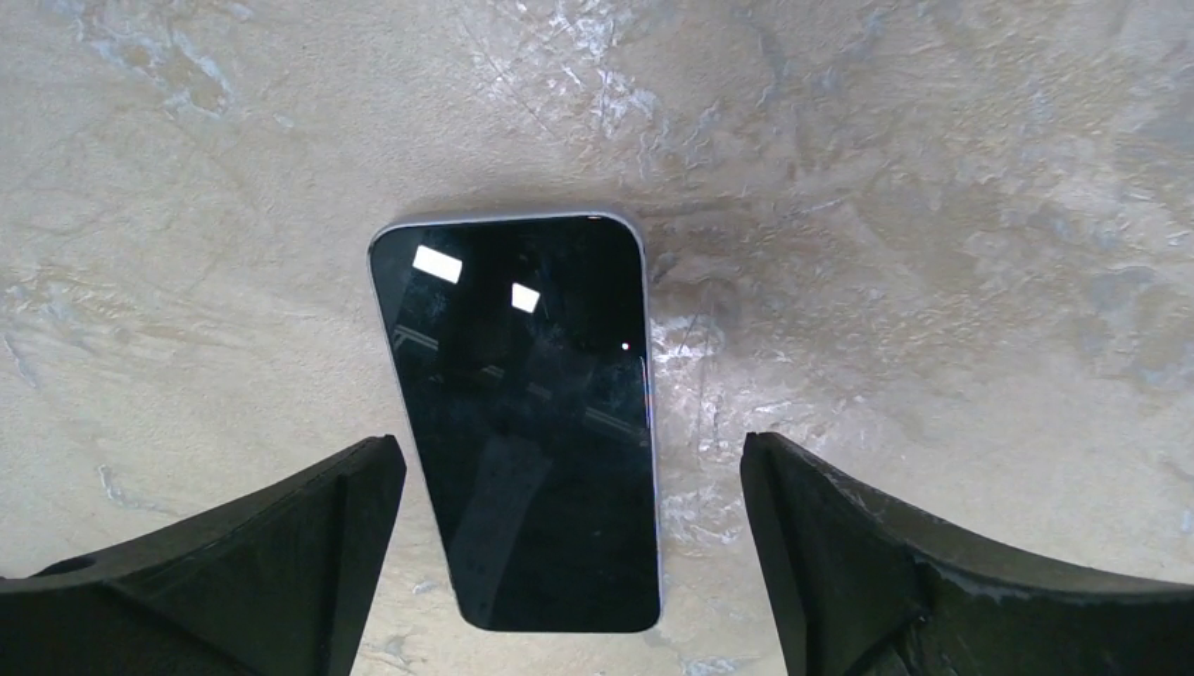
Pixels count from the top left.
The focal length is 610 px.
Input: Could you tell me whether the dark phone at [528, 424] would fit into a gap 3 centimetres wide?
Output: no
Input: Work out how far the dark phone at [528, 424] is from the camera's viewpoint. Give it in cm. Number only.
Output: 17
